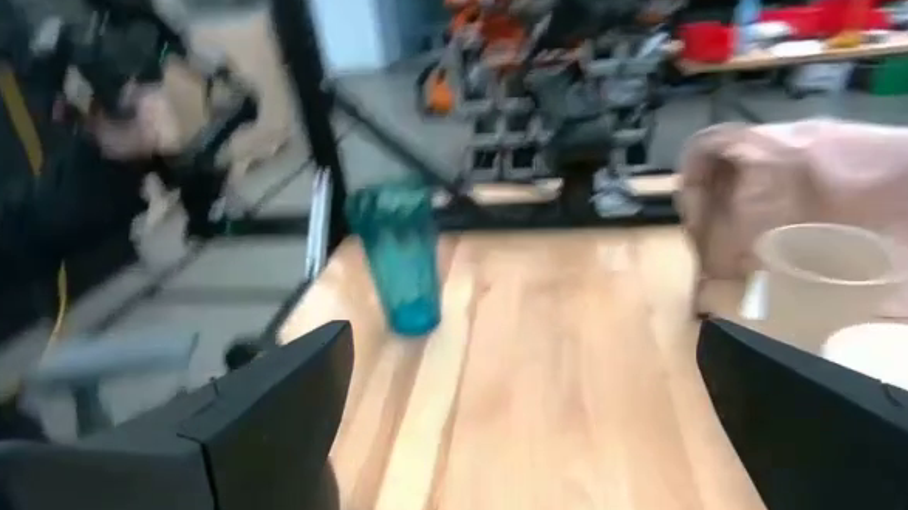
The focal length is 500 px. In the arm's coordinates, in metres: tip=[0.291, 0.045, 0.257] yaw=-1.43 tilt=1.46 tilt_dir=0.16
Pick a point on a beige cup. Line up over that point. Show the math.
Beige cup: at (839, 289)
Going straight down, the gripper lands: below the picture
Gap right in the picture ≈ 0.195 m
Gap up in the picture ≈ 0.168 m
Picture right, in the arm's axes = (cos(yaw), sin(yaw)) = (cos(-1.43), sin(-1.43)) = (0.140, -0.990)
Picture up, in the arm's axes = (-sin(yaw), cos(yaw)) = (0.990, 0.140)
Move = gap right * picture right + gap up * picture up = 0.195 * (0.140, -0.990) + 0.168 * (0.990, 0.140) = (0.194, -0.170) m
Goal = tip + move = (0.291, 0.045) + (0.194, -0.170) = (0.485, -0.125) m
Distance to move = sqrt(0.194^2 + (-0.170)^2) = 0.258 m
Lined up before moving (within 0.02 m)? 0.258 >= 0.02, so no
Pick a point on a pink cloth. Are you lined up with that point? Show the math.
Pink cloth: at (873, 176)
Going straight down, the gripper lands: below the picture
Gap right in the picture ≈ 0.301 m
Gap up in the picture ≈ 0.300 m
Picture right, in the arm's axes = (cos(yaw), sin(yaw)) = (cos(-1.43), sin(-1.43)) = (0.140, -0.990)
Picture up, in the arm's axes = (-sin(yaw), cos(yaw)) = (0.990, 0.140)
Move = gap right * picture right + gap up * picture up = 0.301 * (0.140, -0.990) + 0.300 * (0.990, 0.140) = (0.339, -0.256) m
Goal = tip + move = (0.291, 0.045) + (0.339, -0.256) = (0.630, -0.211) m
Distance to move = sqrt(0.339^2 + (-0.256)^2) = 0.425 m
Lined up (within 0.02 m)? 0.425 >= 0.02, so no
